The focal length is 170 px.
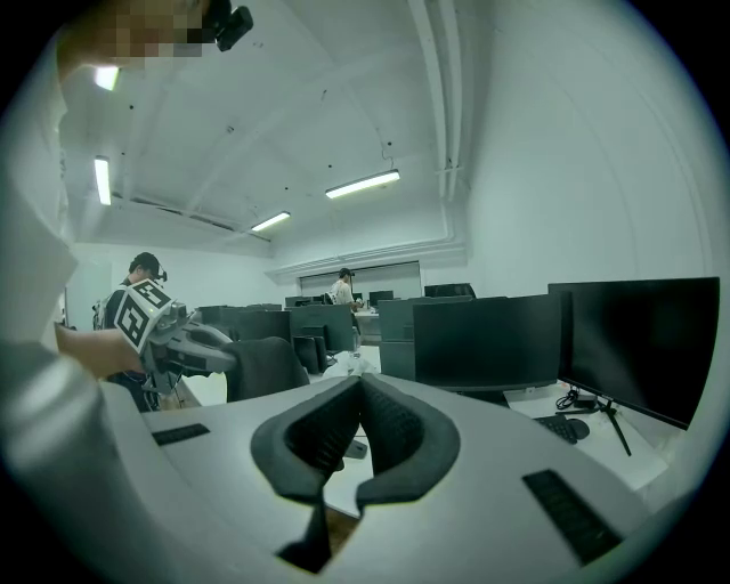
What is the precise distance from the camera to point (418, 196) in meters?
3.095

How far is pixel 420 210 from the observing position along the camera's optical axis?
3108 millimetres

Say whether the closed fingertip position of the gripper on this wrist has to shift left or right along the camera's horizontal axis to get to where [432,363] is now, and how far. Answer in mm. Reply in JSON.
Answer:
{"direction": "right", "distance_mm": 257}

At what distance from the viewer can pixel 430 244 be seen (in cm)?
311.0

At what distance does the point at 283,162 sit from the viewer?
2.349 m

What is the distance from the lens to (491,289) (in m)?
2.037

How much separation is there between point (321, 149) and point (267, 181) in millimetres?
1293

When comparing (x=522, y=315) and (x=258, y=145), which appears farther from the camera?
(x=258, y=145)

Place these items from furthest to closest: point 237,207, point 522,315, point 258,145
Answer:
point 237,207 > point 258,145 > point 522,315

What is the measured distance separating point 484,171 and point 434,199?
1.440 m

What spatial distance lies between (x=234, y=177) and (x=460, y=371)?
4.020m

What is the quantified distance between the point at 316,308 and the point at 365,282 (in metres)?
3.003

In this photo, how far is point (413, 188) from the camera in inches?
123.08

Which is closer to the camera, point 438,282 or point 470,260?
point 470,260

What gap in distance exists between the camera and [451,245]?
310.0cm

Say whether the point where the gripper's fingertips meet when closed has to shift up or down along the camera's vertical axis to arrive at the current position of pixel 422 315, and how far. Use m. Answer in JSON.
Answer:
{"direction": "down", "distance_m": 0.044}

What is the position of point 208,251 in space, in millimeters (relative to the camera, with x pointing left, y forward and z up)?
(3777, 3365, 895)

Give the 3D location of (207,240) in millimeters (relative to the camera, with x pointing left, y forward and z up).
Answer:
(3831, 3339, 1183)

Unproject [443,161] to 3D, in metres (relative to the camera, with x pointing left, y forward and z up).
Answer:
(-1.054, 1.845, 1.657)

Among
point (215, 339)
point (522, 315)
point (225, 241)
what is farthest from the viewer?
point (225, 241)

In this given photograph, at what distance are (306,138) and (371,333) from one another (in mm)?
3633

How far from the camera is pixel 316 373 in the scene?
0.970 meters

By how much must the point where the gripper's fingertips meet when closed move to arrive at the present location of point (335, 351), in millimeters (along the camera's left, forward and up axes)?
(186, 1101, -412)

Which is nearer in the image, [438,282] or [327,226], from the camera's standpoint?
[438,282]

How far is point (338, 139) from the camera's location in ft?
6.658

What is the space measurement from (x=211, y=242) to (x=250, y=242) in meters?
1.057

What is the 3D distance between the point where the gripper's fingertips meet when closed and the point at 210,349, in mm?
233
